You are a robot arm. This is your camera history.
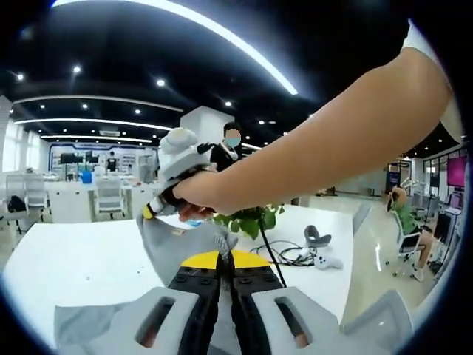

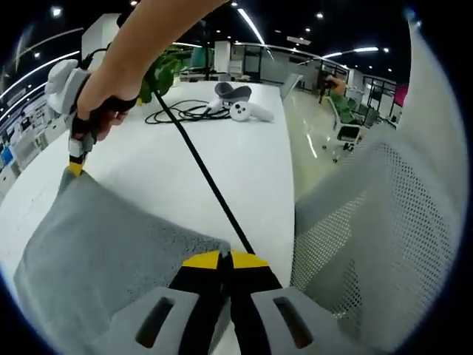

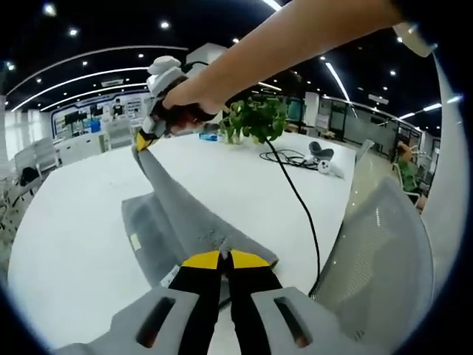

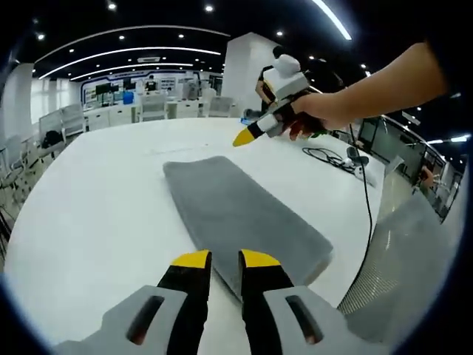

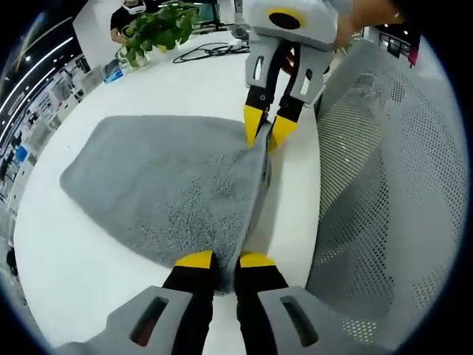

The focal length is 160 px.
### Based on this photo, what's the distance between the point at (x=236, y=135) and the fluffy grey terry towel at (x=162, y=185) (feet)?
Roughly 0.3 ft.

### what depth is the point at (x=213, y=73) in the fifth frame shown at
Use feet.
Roughly 1.1 ft.

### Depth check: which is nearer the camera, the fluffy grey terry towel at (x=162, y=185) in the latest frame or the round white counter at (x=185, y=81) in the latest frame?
The fluffy grey terry towel.

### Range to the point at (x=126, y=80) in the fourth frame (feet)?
Roughly 12.7 ft.

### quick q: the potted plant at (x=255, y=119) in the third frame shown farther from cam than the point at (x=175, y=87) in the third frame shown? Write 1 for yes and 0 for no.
1

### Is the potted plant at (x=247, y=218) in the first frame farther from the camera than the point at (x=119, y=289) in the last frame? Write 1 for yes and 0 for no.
1

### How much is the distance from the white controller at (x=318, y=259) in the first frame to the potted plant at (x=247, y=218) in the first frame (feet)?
Roughly 1.2 ft.

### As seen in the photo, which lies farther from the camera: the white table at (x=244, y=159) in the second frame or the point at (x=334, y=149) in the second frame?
The point at (x=334, y=149) in the second frame.

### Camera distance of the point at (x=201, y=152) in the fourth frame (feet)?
Roughly 1.7 ft.

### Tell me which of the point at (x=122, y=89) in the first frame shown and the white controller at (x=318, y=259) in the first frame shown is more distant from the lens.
The point at (x=122, y=89) in the first frame shown.

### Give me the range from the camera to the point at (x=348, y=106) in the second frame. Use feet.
Roughly 4.9 ft.

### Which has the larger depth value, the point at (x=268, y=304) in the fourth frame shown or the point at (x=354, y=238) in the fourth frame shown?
The point at (x=354, y=238) in the fourth frame shown.

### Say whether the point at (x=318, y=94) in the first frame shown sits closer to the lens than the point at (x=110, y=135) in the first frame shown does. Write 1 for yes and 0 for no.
1

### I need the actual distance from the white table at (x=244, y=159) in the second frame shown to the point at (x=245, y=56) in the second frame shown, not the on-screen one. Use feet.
Roughly 21.5 ft.

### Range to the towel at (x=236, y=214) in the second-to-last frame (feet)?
Roughly 0.8 ft.

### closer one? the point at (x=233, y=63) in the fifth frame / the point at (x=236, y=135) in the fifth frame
The point at (x=236, y=135) in the fifth frame.

